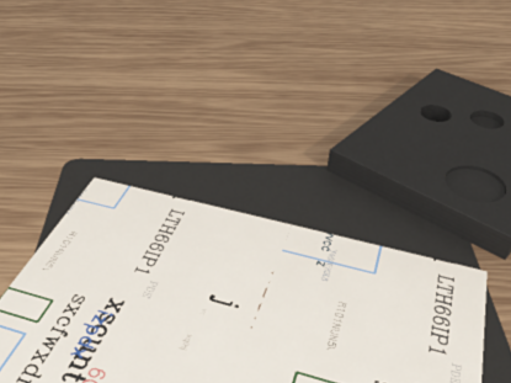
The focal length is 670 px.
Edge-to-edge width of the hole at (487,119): 3cm
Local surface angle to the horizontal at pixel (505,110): 1°
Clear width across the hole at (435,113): 3cm
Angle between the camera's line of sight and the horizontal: 40°
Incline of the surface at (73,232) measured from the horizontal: 0°
